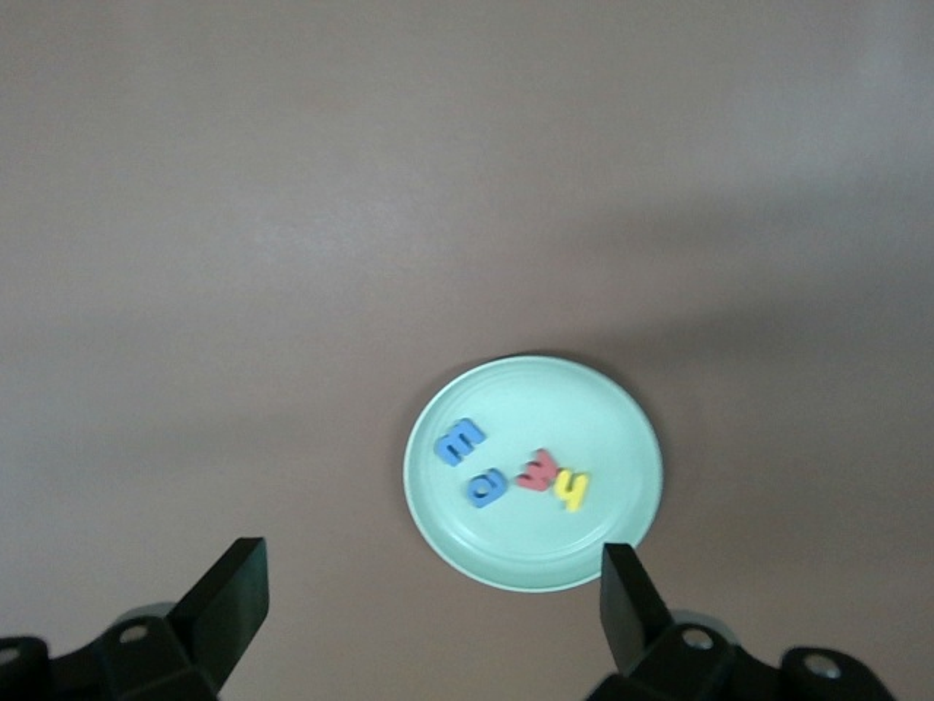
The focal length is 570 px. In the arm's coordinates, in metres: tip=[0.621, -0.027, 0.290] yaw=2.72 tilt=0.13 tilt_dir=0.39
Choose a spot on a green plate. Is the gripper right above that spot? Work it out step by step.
Green plate: at (520, 541)
Where the gripper would land: (491, 371)
Offset right in the picture ≈ 0.021 m
Offset up in the picture ≈ -0.151 m
Picture right, in the arm's axes = (cos(yaw), sin(yaw)) = (cos(2.72), sin(2.72)) = (-0.912, 0.409)
Picture up, in the arm's axes = (-sin(yaw), cos(yaw)) = (-0.409, -0.912)
Move = offset right * picture right + offset up * picture up = 0.021 * (-0.912, 0.409) + (-0.151) * (-0.409, -0.912) = (0.043, 0.146) m
Goal = tip + move = (0.621, -0.027) + (0.043, 0.146) = (0.664, 0.119) m
Length of the move = sqrt(0.043^2 + 0.146^2) = 0.152 m
Lined up (within 0.02 m)? 0.152 >= 0.02, so no
